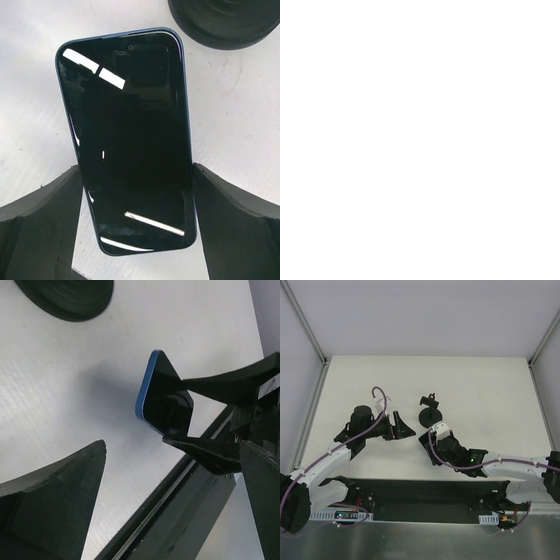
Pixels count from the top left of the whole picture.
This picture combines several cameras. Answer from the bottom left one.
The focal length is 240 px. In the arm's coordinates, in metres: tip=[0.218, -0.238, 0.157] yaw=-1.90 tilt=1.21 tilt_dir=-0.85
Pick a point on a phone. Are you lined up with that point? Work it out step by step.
Phone: at (161, 399)
Where the gripper would land if it went straight down: (53, 444)
Gap right in the picture ≈ 0.068 m
Gap up in the picture ≈ 0.044 m
Picture right, in the arm's axes = (cos(yaw), sin(yaw)) = (cos(-1.90), sin(-1.90)) = (-0.323, -0.946)
Picture up, in the arm's axes = (-sin(yaw), cos(yaw)) = (0.946, -0.323)
Move = gap right · picture right + gap up · picture up = 0.068 · (-0.323, -0.946) + 0.044 · (0.946, -0.323) = (0.020, -0.079) m
New position = tip + move = (0.218, -0.238) + (0.020, -0.079) = (0.238, -0.317) m
Distance to move = √(0.020² + (-0.079)²) = 0.081 m
Lined up (within 0.02 m)? 0.081 ≥ 0.02, so no
